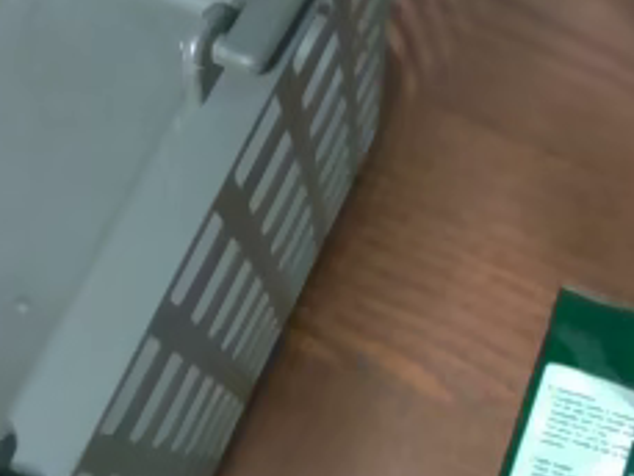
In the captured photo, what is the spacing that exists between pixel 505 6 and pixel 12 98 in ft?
0.838

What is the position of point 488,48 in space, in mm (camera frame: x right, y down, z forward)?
(94, -104, 492)

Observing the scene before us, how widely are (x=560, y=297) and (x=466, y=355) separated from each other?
5.6 cm

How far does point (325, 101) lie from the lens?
0.312 meters

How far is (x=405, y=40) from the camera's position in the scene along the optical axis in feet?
1.642

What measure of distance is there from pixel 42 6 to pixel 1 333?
0.168 meters

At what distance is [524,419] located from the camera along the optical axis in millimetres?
423

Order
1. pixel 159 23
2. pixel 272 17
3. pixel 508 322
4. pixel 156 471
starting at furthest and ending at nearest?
1. pixel 159 23
2. pixel 508 322
3. pixel 156 471
4. pixel 272 17

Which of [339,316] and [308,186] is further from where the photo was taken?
[339,316]

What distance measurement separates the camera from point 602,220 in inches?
17.80

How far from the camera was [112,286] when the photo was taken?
19.2 centimetres

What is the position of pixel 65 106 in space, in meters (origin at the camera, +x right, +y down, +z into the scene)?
(-0.119, -0.063, 0.488)

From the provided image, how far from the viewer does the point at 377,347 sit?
1.472ft

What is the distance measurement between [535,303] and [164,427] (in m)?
0.222

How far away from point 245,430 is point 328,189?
0.134m

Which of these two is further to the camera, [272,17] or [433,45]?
[433,45]

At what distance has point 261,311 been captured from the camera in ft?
1.148

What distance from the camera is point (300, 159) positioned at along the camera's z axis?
31.5cm

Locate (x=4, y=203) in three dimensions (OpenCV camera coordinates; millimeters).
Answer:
(-143, -15, 476)

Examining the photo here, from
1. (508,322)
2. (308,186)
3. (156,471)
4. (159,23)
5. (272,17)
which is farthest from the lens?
(159,23)

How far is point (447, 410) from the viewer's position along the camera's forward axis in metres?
0.433

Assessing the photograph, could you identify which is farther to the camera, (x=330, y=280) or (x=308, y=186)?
(x=330, y=280)
